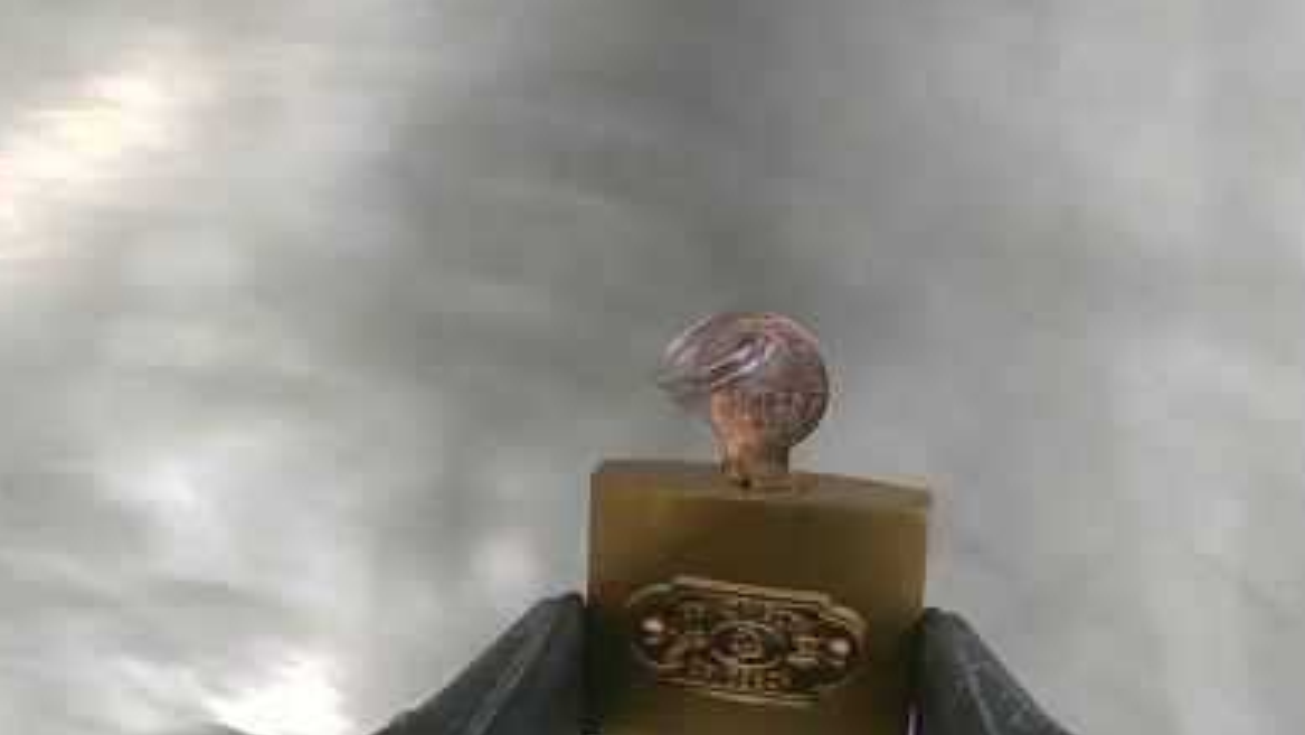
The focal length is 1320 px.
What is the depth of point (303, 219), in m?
0.168
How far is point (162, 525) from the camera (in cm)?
17.5
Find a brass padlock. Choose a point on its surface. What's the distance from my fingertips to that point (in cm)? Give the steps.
Where the fingertips would meet: pixel (762, 638), depth: about 14.9 cm
Brass padlock: pixel (756, 589), depth: about 13.8 cm
Ahead = object depth - fingertip depth = 13.8 - 14.9 = -1.1 cm
Right of the fingertips: about 0.0 cm
Down from the fingertips: about -0.6 cm
Distance = sqrt(ahead^2 + right^2 + down^2) = sqrt((-1.1)^2 + 0.0^2 + (-0.6)^2) = 1.3 cm
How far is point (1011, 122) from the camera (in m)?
0.193
